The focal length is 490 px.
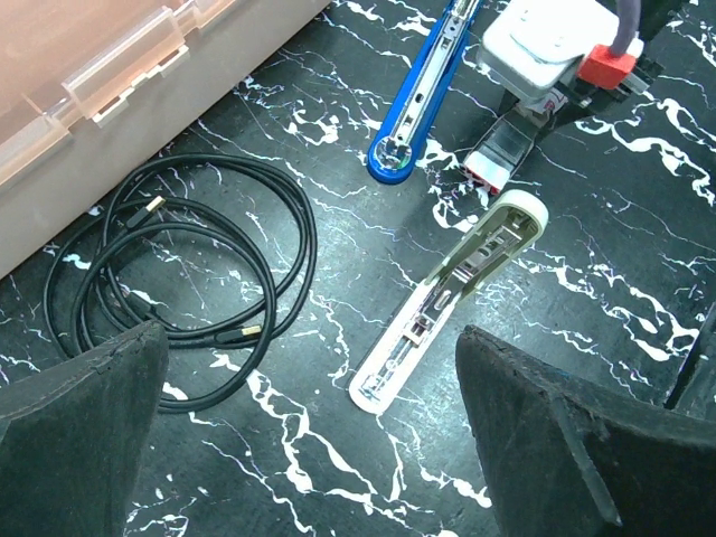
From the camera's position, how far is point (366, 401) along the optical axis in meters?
0.33

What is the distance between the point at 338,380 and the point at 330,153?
0.567 ft

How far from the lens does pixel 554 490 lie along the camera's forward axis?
0.300 feet

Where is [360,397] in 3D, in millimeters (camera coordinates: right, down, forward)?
(1, 89, 333)

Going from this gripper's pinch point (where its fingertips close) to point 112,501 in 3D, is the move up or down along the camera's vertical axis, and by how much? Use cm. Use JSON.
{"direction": "down", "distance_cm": 3.5}

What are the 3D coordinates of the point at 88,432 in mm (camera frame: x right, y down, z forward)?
(-55, 33, 94)

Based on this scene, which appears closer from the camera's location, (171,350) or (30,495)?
(30,495)

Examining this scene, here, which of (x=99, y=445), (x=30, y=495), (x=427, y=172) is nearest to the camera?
(x=30, y=495)

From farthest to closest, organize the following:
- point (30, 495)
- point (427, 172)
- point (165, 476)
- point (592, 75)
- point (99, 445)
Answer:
point (427, 172) → point (165, 476) → point (592, 75) → point (99, 445) → point (30, 495)

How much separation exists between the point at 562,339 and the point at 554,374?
28.4cm

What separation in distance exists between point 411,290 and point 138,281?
0.648ft

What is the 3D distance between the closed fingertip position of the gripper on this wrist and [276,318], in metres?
0.20

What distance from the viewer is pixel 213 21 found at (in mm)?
275

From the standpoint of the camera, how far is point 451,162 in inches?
15.31

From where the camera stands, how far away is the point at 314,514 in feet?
1.03

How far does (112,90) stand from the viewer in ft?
0.81

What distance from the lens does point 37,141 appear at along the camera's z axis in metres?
0.24

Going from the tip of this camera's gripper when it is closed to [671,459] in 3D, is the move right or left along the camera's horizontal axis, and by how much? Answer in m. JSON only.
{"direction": "right", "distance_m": 0.054}

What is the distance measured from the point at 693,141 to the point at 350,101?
285mm

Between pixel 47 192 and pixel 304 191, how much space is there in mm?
173

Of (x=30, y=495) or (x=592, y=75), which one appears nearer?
(x=30, y=495)

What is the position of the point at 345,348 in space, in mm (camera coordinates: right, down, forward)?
(-10, 57, 343)

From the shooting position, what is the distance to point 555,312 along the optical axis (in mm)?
369

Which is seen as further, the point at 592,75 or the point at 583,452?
the point at 592,75

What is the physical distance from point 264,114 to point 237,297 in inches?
5.80

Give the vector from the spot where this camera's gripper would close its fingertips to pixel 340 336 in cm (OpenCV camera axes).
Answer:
(0.2, 2.9, 19.6)

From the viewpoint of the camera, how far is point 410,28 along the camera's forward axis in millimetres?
415
